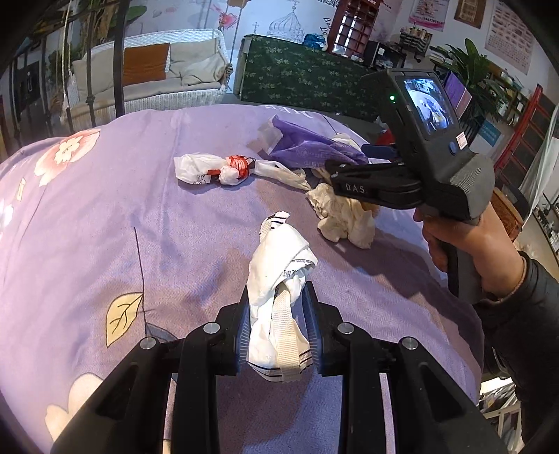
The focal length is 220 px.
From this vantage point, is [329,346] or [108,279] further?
[108,279]

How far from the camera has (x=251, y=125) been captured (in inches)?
12.46

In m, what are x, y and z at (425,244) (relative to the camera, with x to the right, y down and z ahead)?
(0.198, 0.014, 0.248)

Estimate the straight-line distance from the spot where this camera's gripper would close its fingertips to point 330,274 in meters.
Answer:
0.083

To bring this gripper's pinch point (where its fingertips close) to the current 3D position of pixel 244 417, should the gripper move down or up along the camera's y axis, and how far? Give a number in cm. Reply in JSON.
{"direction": "down", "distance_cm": 8.0}

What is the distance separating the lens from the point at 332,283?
0.193m

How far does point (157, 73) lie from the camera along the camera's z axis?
1038 millimetres

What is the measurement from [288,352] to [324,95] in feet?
8.495

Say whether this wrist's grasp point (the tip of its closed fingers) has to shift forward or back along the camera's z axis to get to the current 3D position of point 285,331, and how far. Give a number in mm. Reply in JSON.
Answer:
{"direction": "back", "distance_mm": 34}

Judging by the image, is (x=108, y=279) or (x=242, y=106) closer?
(x=108, y=279)

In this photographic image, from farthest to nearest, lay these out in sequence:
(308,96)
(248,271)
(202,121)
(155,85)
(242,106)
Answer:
(308,96)
(155,85)
(242,106)
(202,121)
(248,271)

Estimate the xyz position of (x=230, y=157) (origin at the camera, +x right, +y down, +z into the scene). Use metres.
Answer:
(-0.060, -0.091, 0.236)

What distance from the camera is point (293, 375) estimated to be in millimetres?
86

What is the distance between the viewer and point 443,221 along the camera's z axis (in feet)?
0.450

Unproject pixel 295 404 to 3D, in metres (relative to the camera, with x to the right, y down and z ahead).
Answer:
(0.009, 0.115, 0.112)

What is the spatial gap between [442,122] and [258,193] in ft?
0.665

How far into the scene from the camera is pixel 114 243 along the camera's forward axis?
0.142m

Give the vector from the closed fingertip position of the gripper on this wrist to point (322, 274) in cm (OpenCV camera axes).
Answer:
(3.9, 0.2, 6.7)

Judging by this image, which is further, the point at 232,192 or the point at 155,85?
the point at 155,85

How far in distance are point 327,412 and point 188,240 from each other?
0.596ft

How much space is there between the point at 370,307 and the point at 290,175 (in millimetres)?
180

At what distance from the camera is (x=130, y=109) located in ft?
2.771

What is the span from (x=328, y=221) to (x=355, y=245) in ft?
0.135

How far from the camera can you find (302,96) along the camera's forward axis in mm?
1995

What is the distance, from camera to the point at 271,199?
24.6 cm

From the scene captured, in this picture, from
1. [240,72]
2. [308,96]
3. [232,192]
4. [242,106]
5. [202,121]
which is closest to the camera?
[232,192]

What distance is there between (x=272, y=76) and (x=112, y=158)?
7.053 ft
